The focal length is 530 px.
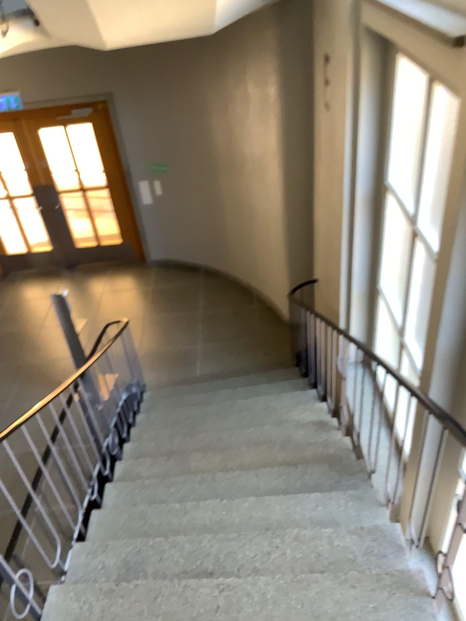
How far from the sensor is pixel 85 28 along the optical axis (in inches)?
134

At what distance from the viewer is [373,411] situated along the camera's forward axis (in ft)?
10.1

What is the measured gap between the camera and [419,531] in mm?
2933

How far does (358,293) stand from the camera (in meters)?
4.18

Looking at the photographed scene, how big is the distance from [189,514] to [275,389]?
2135mm

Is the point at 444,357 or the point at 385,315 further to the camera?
the point at 385,315

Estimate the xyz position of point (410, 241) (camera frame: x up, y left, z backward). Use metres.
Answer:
(0.50, -1.29, -3.85)

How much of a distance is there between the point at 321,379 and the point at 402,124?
2.04 m

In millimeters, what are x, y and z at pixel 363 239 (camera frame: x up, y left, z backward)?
(524, -962, -3895)

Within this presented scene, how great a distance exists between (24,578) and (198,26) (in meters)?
3.51

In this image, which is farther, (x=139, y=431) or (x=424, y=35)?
(x=139, y=431)

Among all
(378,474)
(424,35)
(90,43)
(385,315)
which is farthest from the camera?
(385,315)

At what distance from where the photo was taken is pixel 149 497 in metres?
3.11

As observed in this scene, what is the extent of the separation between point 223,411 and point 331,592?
93.0 inches

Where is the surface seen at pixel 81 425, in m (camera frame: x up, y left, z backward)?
(-0.68, 0.89, -3.11)

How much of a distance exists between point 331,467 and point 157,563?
4.19 feet

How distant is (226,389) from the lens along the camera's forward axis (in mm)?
5006

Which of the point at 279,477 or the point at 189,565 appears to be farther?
the point at 279,477

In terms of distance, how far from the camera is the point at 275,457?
3.53m

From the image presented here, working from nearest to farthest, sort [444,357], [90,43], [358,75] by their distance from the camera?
1. [444,357]
2. [358,75]
3. [90,43]

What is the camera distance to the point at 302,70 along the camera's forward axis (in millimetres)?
4328

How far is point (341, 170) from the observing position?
3721 mm

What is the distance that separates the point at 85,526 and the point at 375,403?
5.65 ft
